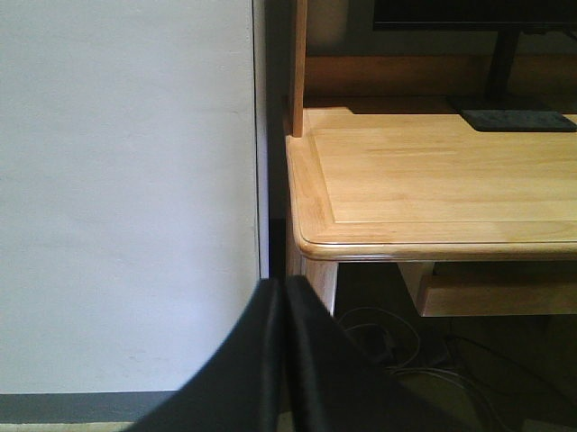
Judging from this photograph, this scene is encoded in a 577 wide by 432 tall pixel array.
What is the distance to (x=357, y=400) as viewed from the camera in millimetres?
65

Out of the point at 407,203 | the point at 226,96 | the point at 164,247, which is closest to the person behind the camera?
the point at 407,203

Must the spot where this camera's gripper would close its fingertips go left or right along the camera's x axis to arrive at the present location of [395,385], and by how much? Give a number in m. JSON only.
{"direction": "right", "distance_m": 0.018}

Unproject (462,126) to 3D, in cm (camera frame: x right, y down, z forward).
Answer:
(30.7, -11.9, 75.4)

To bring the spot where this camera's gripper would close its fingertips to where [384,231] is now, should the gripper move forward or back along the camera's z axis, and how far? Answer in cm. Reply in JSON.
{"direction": "forward", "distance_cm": 36.7}

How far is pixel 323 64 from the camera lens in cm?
86.9

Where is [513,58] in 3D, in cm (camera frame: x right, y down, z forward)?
(42.2, -25.0, 81.1)

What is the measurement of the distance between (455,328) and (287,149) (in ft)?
3.18

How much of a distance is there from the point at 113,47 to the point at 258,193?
31.2 centimetres

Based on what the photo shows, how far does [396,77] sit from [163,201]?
0.51 meters

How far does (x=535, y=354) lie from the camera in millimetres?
1250

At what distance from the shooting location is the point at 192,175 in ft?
2.38

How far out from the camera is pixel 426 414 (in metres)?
0.06

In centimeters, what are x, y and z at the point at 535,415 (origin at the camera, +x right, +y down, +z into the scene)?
(62.3, 53.4, 109.3)

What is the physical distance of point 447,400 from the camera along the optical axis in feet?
3.72

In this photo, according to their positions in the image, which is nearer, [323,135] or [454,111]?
[323,135]

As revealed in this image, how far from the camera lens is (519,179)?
589 mm

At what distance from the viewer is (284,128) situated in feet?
2.34

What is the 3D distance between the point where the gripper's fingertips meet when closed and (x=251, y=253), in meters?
0.70

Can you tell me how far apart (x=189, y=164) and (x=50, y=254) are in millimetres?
295

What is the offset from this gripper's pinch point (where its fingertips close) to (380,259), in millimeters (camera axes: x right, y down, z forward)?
(106, 36, 351)

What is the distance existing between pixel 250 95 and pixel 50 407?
0.89 m

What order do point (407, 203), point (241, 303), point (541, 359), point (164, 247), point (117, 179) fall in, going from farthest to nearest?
point (541, 359), point (241, 303), point (164, 247), point (117, 179), point (407, 203)

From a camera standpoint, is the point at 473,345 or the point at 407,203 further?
the point at 473,345

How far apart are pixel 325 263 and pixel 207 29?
1.297ft

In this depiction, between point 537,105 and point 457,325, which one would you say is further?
point 457,325

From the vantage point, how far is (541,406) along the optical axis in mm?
1115
